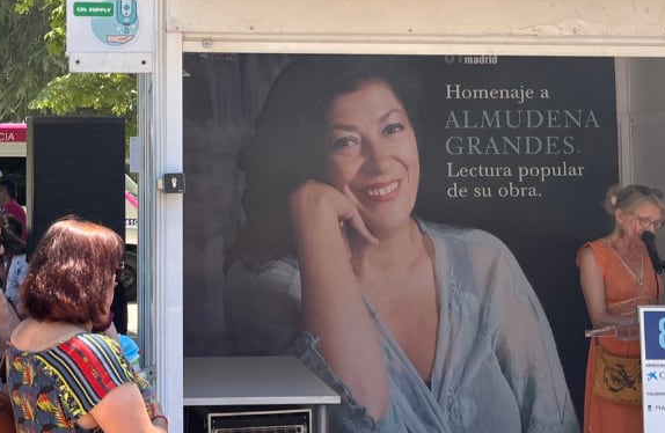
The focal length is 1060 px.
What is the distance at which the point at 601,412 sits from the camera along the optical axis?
190 inches

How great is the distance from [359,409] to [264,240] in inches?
49.7

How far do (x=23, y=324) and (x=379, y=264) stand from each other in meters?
4.59

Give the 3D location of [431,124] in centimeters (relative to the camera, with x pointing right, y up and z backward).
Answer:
(68, 63, -721)

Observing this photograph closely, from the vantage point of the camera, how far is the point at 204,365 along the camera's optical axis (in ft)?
20.2

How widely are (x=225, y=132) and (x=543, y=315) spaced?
247cm

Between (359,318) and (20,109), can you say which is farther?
(20,109)

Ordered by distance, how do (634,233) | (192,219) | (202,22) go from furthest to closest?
(192,219) > (634,233) > (202,22)

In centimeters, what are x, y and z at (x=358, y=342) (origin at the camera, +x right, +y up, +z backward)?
(17, -82, -694)

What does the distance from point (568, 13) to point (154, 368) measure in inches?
83.8

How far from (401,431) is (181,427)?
3140 mm

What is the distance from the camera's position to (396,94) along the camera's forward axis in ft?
23.4

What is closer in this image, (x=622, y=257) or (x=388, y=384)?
(x=622, y=257)

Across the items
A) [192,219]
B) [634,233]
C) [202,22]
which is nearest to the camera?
[202,22]

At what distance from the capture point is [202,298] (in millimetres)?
6902

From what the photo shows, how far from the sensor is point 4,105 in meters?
23.1

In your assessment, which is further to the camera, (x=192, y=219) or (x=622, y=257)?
(x=192, y=219)

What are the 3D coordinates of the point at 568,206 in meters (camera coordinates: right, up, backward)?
(1.63, 0.07, -7.30)

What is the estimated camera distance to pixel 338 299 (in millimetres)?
6960

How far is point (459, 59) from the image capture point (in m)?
7.22

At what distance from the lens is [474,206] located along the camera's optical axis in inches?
284

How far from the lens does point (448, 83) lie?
7218mm

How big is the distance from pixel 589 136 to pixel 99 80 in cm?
1018
